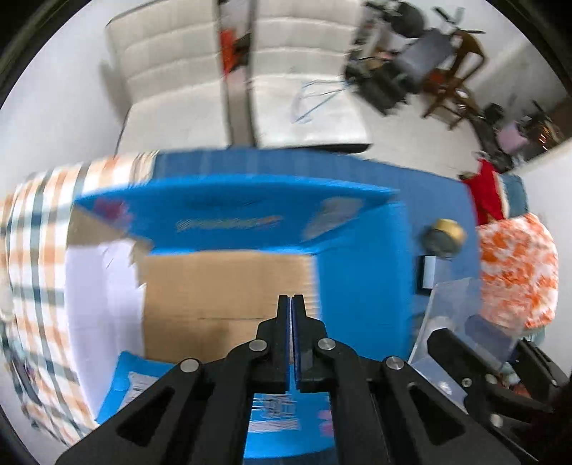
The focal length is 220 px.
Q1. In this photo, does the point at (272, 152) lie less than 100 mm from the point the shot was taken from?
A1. no

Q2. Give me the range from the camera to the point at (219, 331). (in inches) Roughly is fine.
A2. Maybe 10 in.

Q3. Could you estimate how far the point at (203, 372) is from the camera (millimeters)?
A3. It's about 63 mm away.

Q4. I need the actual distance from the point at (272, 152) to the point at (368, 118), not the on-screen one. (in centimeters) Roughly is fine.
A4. About 138 cm, straight-line.

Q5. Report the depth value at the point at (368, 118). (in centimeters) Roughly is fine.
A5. The point at (368, 118) sits about 130 cm away.

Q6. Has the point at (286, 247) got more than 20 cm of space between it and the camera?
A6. yes

